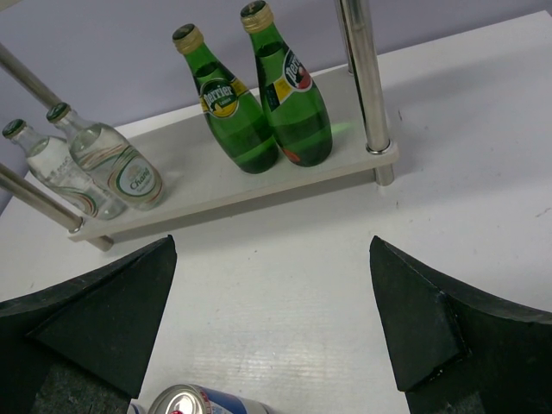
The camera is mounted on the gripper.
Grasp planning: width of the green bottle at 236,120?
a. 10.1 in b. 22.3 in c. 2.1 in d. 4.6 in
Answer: c
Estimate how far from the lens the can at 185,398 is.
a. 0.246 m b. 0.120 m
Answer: a
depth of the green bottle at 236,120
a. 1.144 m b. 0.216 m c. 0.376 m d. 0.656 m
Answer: c
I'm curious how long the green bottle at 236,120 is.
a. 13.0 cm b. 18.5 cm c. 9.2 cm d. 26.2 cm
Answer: b
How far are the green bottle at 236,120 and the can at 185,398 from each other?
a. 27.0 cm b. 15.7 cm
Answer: a
